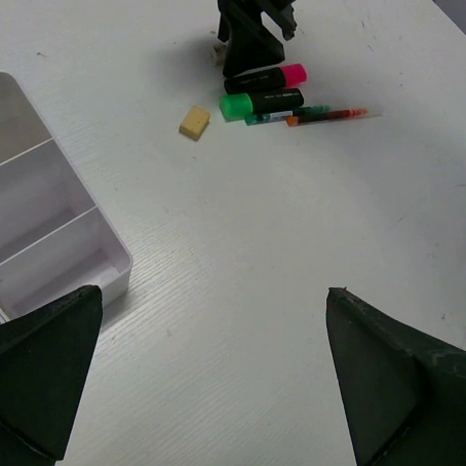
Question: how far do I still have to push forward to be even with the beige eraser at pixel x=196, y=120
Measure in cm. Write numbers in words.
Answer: thirty centimetres

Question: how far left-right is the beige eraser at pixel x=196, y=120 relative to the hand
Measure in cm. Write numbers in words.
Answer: three centimetres to the left

